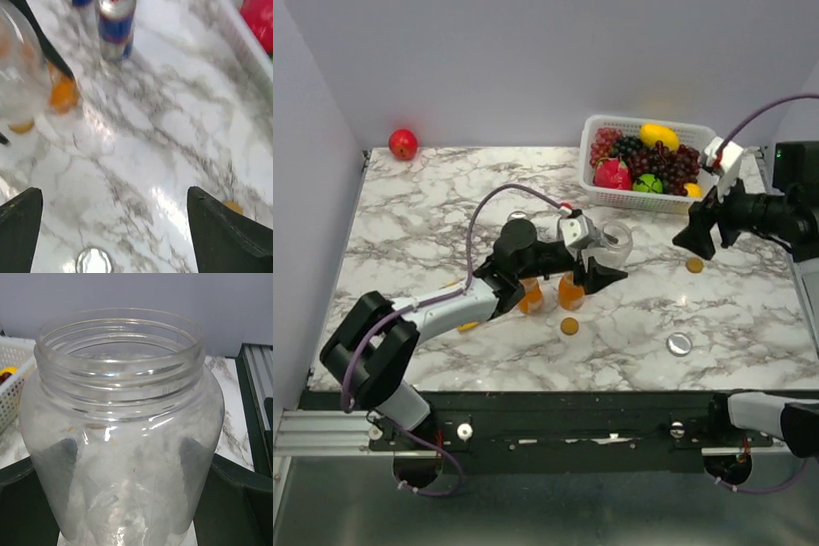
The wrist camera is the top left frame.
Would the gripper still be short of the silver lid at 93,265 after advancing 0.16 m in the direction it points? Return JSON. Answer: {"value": false}
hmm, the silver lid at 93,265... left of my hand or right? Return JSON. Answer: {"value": "left"}
